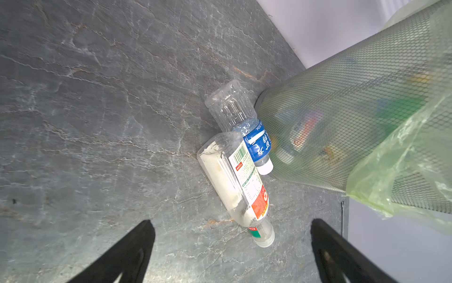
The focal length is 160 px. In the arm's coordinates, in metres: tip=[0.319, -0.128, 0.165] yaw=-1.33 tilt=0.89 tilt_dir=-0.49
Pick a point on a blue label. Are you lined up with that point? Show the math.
Blue label: at (258, 142)
Going straight down, the gripper lands at: (155, 194)
Offset right in the picture ≈ 0.130 m
Offset up in the picture ≈ 0.068 m
Picture right, in the arm's axes = (cos(yaw), sin(yaw)) = (cos(-1.33), sin(-1.33)) = (0.238, -0.971)
Picture up, in the arm's axes = (-sin(yaw), cos(yaw)) = (0.971, 0.238)
Move = offset right * picture right + offset up * picture up = 0.130 * (0.238, -0.971) + 0.068 * (0.971, 0.238) = (0.097, -0.110) m
Target = tip + move = (0.319, -0.128) + (0.097, -0.110) = (0.416, -0.238) m
Distance to move = sqrt(0.097^2 + (-0.110)^2) = 0.147 m
Lined up (within 0.02 m)? 0.147 >= 0.02, so no
